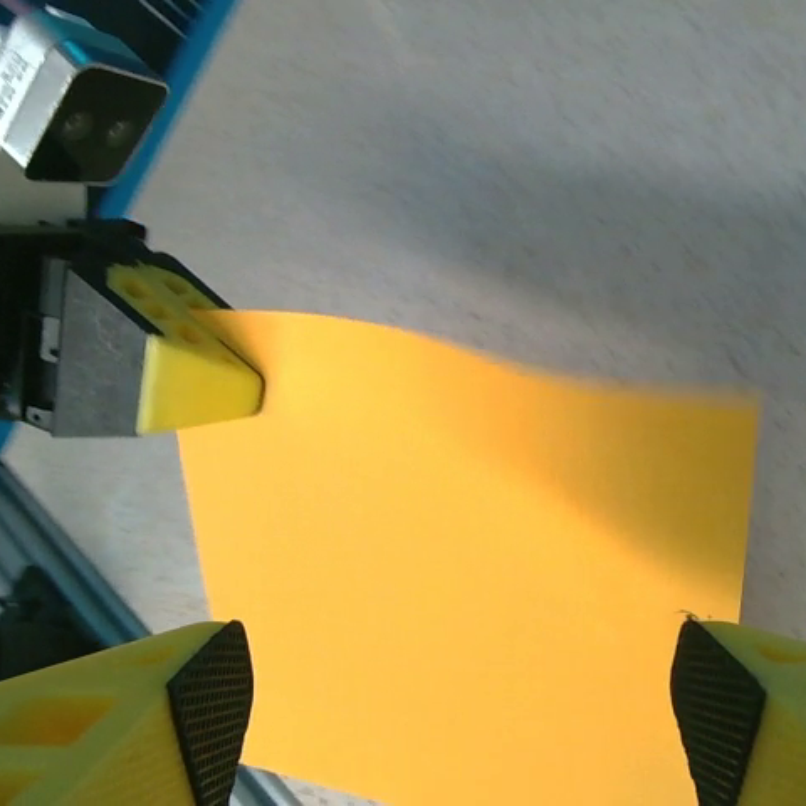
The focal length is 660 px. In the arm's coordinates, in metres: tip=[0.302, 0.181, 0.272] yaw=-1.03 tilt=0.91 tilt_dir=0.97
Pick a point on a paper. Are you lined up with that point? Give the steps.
Paper: at (460, 546)
Spot straight below the gripper: (723, 644)
Offset right in the picture ≈ -0.058 m
Offset up in the picture ≈ 0.033 m
Picture right, in the arm's axes = (cos(yaw), sin(yaw)) = (cos(-1.03), sin(-1.03)) = (0.515, -0.857)
Picture up, in the arm's axes = (-sin(yaw), cos(yaw)) = (0.857, 0.515)
Move = offset right × picture right + offset up × picture up = -0.058 × (0.515, -0.857) + 0.033 × (0.857, 0.515) = (-0.002, 0.067) m
Goal = tip + move = (0.302, 0.181) + (-0.002, 0.067) = (0.300, 0.248) m
Distance to move = √((-0.002)² + 0.067²) = 0.067 m
Lined up (within 0.02 m)? 0.067 ≥ 0.02, so no
